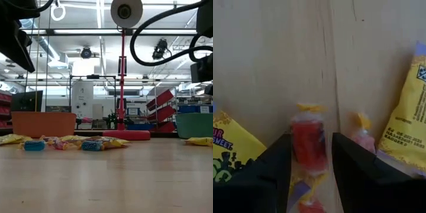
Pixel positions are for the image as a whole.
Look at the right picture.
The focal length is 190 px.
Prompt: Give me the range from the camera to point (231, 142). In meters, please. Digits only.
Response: 0.096

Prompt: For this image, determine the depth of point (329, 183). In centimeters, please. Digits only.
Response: 12.3

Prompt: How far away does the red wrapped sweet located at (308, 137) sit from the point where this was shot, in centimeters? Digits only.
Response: 10.8

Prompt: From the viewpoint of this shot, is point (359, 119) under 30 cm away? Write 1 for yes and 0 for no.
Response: 1

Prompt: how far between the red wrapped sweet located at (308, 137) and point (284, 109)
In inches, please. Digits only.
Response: 0.8

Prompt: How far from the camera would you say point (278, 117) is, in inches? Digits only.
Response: 4.3

